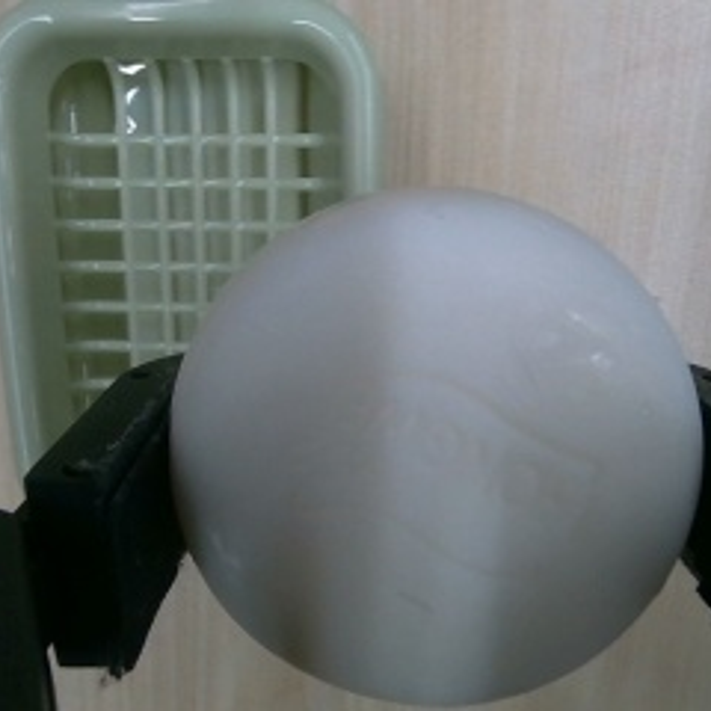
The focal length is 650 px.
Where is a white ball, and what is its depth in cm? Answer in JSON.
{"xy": [436, 439], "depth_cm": 6.8}
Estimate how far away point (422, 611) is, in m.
0.071
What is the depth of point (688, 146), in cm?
15.9
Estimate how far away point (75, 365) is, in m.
0.159
